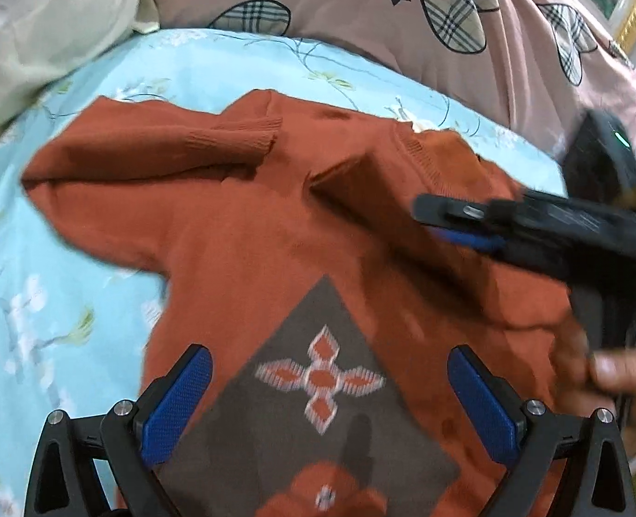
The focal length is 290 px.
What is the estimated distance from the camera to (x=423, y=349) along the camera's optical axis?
0.582 feet

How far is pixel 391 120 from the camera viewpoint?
0.977 feet

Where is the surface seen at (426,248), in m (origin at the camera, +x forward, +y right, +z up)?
(0.191, 0.076, 0.008)

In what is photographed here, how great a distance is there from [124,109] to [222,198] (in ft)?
0.553

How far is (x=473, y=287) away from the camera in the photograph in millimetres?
205

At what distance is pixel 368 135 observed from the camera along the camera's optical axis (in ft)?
0.918

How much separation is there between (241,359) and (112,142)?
0.176 meters

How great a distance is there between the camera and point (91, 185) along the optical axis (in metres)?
0.163

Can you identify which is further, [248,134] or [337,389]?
[248,134]

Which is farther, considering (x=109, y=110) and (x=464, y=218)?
(x=109, y=110)

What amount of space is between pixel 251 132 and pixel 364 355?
16.6cm

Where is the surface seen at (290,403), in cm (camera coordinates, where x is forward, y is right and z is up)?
(13.2, -1.4, -7.3)

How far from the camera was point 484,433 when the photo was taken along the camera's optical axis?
68 millimetres

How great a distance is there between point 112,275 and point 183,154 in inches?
3.70

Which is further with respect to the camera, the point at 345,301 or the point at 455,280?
the point at 455,280

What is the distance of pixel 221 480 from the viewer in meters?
0.097

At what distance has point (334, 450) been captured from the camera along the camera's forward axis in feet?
0.407

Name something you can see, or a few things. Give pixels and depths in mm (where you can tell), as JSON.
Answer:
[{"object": "brown diamond panel", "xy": [317, 388], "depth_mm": 142}, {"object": "pink patterned quilt", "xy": [359, 4]}, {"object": "light blue floral bedsheet", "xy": [58, 305]}, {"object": "small rust-orange knit sweater", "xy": [252, 231], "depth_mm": 176}]
